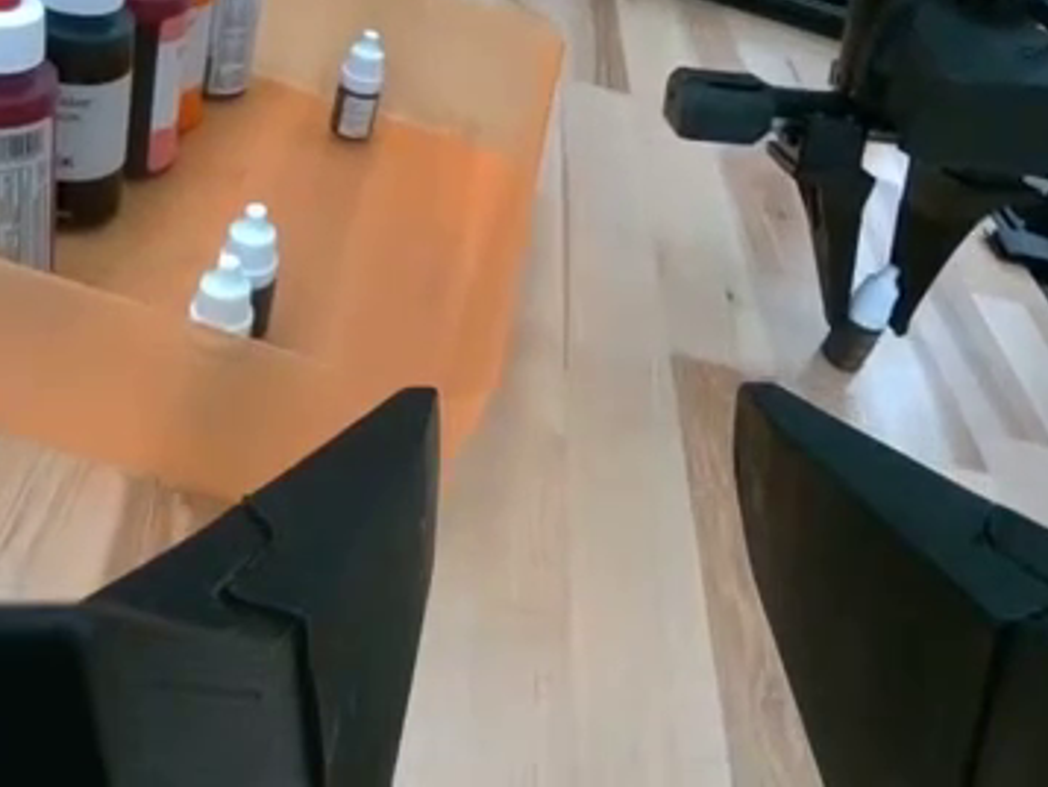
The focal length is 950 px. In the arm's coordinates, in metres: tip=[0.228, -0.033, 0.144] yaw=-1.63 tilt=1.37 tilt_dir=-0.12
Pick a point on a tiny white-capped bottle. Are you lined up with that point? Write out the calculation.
Tiny white-capped bottle: at (224, 292)
Spot straight below the gripper: below the image
Gap right in the image ≈ -0.065 m
Gap up in the image ≈ 0.143 m
Image right, in the arm's axes = (cos(yaw), sin(yaw)) = (cos(-1.63), sin(-1.63)) = (-0.059, -0.998)
Image up, in the arm's axes = (-sin(yaw), cos(yaw)) = (0.998, -0.059)
Move = gap right * image right + gap up * image up = -0.065 * (-0.059, -0.998) + 0.143 * (0.998, -0.059) = (0.147, 0.056) m
Goal = tip + move = (0.228, -0.033) + (0.147, 0.056) = (0.375, 0.023) m
Length of the move = sqrt(0.147^2 + 0.056^2) = 0.157 m
Lined up (within 0.02 m)? 0.157 >= 0.02, so no
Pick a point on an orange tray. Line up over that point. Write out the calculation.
Orange tray: at (63, 356)
Spot straight below the gripper: below the image
Gap right in the image ≈ -0.096 m
Gap up in the image ≈ 0.108 m
Image right, in the arm's axes = (cos(yaw), sin(yaw)) = (cos(-1.63), sin(-1.63)) = (-0.059, -0.998)
Image up, in the arm's axes = (-sin(yaw), cos(yaw)) = (0.998, -0.059)
Move = gap right * image right + gap up * image up = -0.096 * (-0.059, -0.998) + 0.108 * (0.998, -0.059) = (0.113, 0.089) m
Goal = tip + move = (0.228, -0.033) + (0.113, 0.089) = (0.341, 0.056) m
Length of the move = sqrt(0.113^2 + 0.089^2) = 0.144 m
Lined up to begin with (within 0.02 m)? 0.144 >= 0.02, so no
